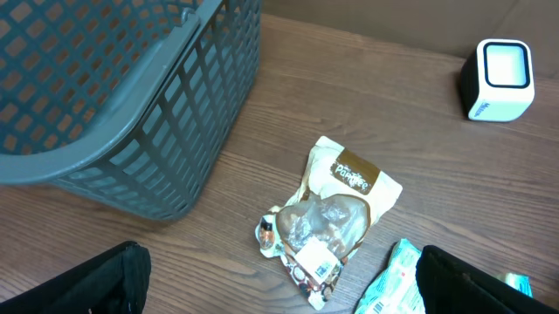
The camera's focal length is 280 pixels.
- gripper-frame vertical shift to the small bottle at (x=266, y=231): down by 0.19 m
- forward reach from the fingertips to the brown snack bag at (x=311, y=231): 0.23 m
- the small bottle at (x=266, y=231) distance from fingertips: 0.30 m
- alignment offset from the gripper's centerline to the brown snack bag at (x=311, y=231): right by 0.04 m, down by 0.19 m
